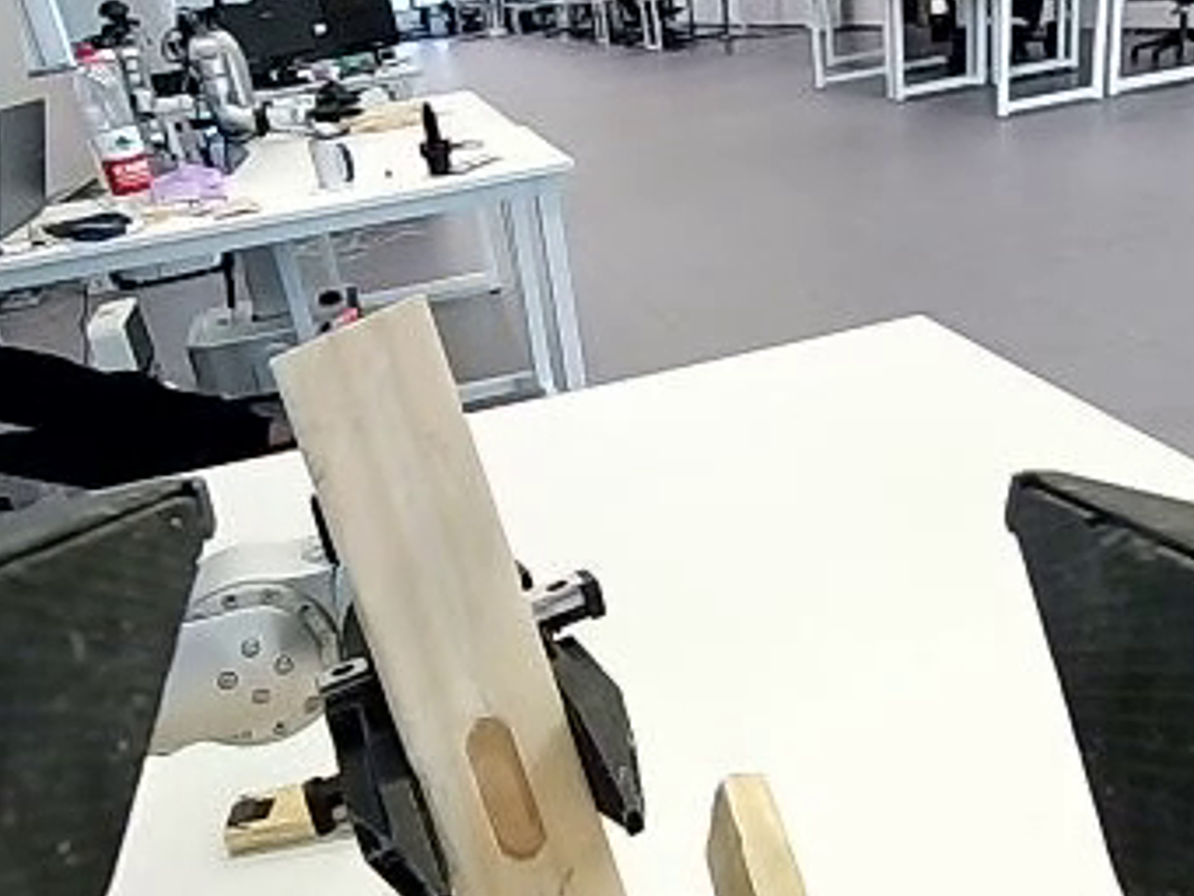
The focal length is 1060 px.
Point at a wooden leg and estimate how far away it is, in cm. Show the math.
Pixel: (372, 393)
Opposite edges: (431, 810), (580, 760)
Span in the image = sqrt((580 - 431)^2 + (810 - 760)^2) = 157 px
Actual span: about 3.7 cm
Depth = focal length * actual span / span in the image = 1060 * 3.7 / 157 = 25.0 cm
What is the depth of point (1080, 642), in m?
0.085
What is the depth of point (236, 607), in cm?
34.2
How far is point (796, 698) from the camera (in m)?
0.502
